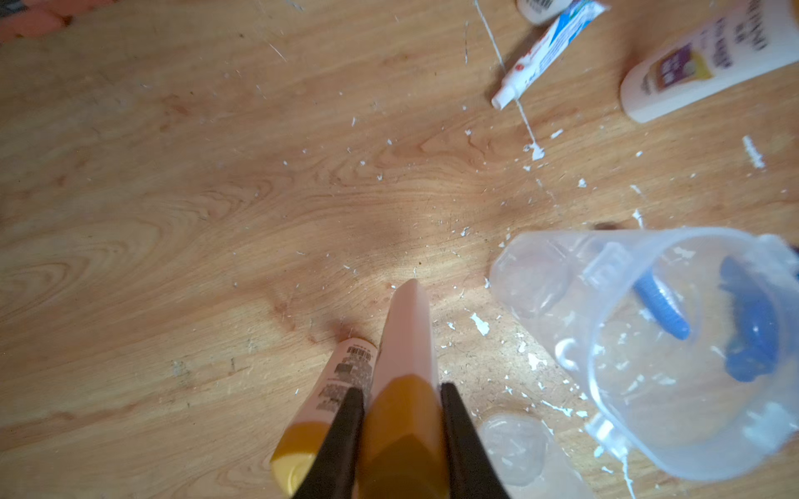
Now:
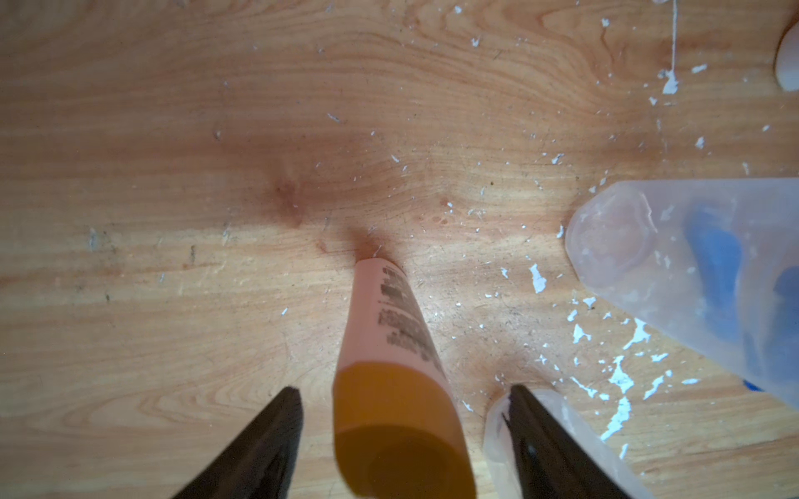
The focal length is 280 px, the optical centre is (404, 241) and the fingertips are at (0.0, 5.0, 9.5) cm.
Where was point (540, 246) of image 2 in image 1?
[474, 298]
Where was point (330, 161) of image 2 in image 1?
[305, 281]
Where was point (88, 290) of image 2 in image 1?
[177, 401]
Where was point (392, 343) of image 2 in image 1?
[319, 408]
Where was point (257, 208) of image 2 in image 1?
[266, 324]
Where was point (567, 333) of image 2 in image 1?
[523, 363]
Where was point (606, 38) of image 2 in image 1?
[472, 141]
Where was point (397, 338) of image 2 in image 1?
[325, 404]
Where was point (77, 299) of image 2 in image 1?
[171, 409]
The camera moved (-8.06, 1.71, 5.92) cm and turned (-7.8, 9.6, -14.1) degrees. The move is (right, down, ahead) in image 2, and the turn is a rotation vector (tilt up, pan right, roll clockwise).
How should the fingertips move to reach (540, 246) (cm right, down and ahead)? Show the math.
Match in image 1: (474, 298)
Lens distortion: small
Without the rotation = (474, 298) rotated by (7.8, -9.6, 14.1) degrees = (415, 268)
Disparity in x = 415 - 540 = -125 px
Pixels from centre = 415 - 404 = 11 px
Depth = (focal length * move right - pixels from centre * move ahead) / disparity = (280 * (-8.06) - 11 * 5.92) / (-125) = (-2256.8 - 65.12) / (-125) = -2321.92 / (-125) = 18.6 cm
Right of the camera = (x - centre x) * depth / focal length = (540 - 404) * 18.6 / 280 = 9.0 cm
Down from the camera = (y - centre y) * depth / focal length = (246 - 241) * 18.6 / 280 = 0.3 cm
From the fingertips = (right, down, depth) - fingertips = (9.0, 0.3, 18.6) - (0.0, 5.0, 9.5) = (9.0, -4.7, 9.1) cm
Would the fingertips close on that exact spot? no
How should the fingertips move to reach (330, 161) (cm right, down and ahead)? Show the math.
Match in image 1: (305, 281)
Lens distortion: small
Without the rotation = (305, 281) rotated by (7.8, -9.6, 14.1) degrees = (247, 211)
Disparity in x = 247 - 330 = -83 px
Pixels from centre = 247 - 404 = -157 px
Depth = (focal length * move right - pixels from centre * move ahead) / disparity = (280 * (-8.06) - (-157) * 5.92) / (-83) = (-2256.8 - (-929.44)) / (-83) = -1327.36 / (-83) = 16.0 cm
Right of the camera: about -4.2 cm
Down from the camera: about -4.3 cm
From the fingertips = (right, down, depth) - fingertips = (-4.2, -4.3, 16.0) - (0.0, 5.0, 9.5) = (-4.2, -9.3, 6.5) cm
Would the fingertips close on that exact spot? no
